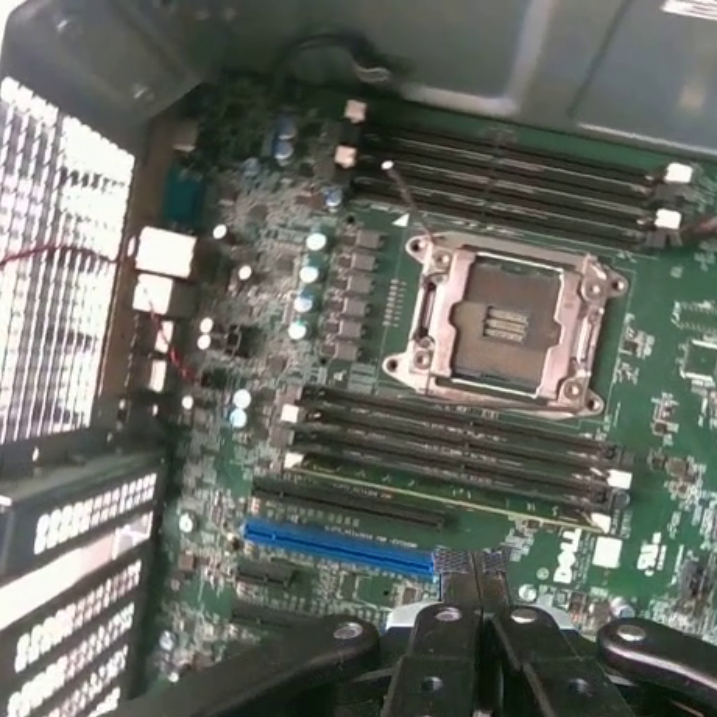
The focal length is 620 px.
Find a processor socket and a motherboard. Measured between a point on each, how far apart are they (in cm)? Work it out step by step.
Processor socket: at (507, 318), depth ≈ 28.4 cm
Motherboard: at (466, 339), depth ≈ 28.4 cm
Difference across the image ≈ 2.1 cm
Depth difference = 28.4 - 28.4 = 0.0 cm
Distance = √(difference across the image² + depth difference²) = √(2.1² + 0.0²) = 2.1 cm
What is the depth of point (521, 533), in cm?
29.0
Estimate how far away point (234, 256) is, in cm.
28.8
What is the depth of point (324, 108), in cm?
28.4
